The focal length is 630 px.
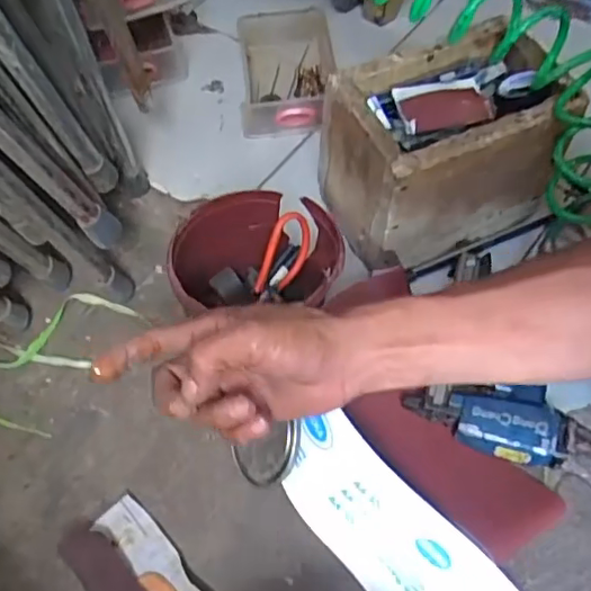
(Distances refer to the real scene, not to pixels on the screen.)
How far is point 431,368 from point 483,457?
9.19 inches

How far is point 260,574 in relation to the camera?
0.534 m

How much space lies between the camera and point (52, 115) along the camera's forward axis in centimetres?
54.3

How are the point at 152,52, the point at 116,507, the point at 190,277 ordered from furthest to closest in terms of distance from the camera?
the point at 152,52
the point at 190,277
the point at 116,507

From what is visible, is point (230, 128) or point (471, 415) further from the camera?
point (230, 128)

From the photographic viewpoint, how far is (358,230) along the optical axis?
71.2 cm

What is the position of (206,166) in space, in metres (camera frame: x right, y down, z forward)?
(-0.119, -0.165, 0.821)

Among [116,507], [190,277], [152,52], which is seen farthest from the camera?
[152,52]

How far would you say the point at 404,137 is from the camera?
0.606m

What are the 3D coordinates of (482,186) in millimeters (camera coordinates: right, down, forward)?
(174, -101, 627)

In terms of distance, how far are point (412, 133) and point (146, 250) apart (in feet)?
1.046

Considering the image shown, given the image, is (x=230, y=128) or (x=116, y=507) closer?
(x=116, y=507)

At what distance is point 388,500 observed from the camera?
505 mm

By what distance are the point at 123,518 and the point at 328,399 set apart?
265 millimetres

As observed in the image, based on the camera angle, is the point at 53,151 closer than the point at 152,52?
Yes

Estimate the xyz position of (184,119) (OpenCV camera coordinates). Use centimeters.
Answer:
(-14.8, -22.5, 82.2)

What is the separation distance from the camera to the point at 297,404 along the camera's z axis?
0.405 metres

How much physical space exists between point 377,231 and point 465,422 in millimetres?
197

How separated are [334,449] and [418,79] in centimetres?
36.7

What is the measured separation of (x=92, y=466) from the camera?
0.575 m

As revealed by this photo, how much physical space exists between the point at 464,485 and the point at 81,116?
519 mm

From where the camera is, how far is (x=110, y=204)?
2.488 ft

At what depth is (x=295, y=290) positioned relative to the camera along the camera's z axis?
64.3cm
